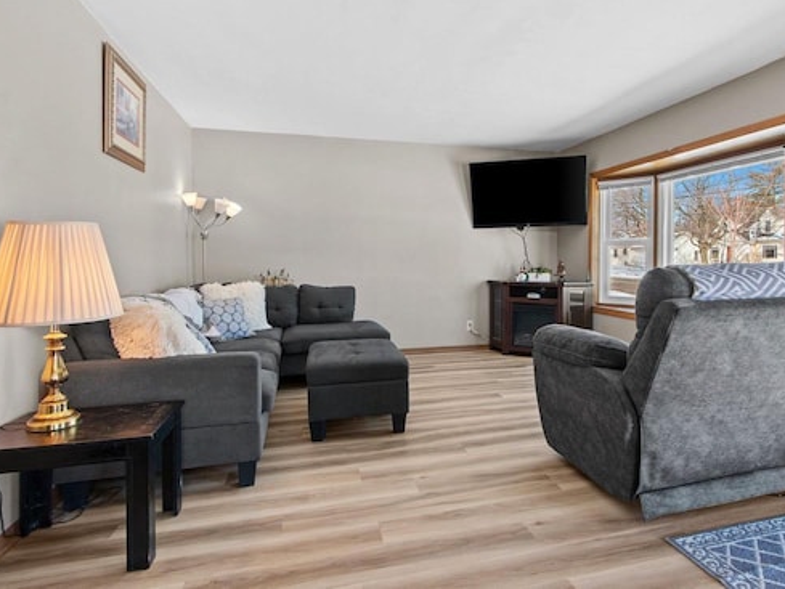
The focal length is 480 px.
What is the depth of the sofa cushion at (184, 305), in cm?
324.2
